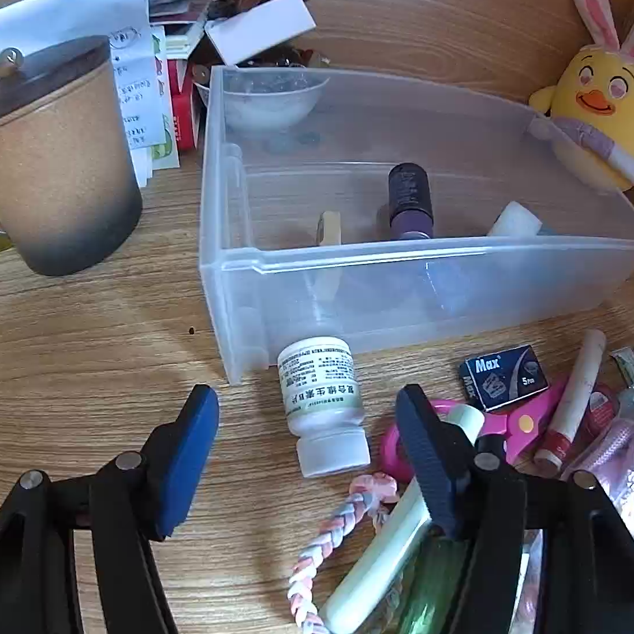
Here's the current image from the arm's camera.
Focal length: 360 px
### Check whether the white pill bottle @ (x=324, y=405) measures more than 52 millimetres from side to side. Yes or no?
no

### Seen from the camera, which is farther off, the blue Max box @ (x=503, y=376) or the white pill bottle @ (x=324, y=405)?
blue Max box

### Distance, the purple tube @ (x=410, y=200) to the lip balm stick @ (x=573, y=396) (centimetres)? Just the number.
13.8

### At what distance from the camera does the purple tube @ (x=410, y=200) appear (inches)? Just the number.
7.4

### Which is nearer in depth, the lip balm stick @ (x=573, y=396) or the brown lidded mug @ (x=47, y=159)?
brown lidded mug

